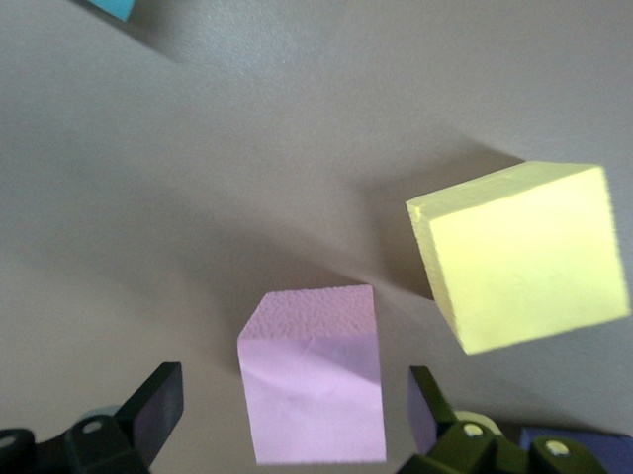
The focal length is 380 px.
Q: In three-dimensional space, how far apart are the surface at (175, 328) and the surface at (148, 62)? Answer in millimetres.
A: approx. 148 mm
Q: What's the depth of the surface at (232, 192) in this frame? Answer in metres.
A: approx. 0.207 m
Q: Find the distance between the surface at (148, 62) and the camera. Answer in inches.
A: approx. 7.7 in
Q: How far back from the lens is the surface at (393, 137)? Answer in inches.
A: approx. 7.6 in
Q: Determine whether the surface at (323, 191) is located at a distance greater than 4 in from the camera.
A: yes
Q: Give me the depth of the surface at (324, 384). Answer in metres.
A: approx. 0.160 m
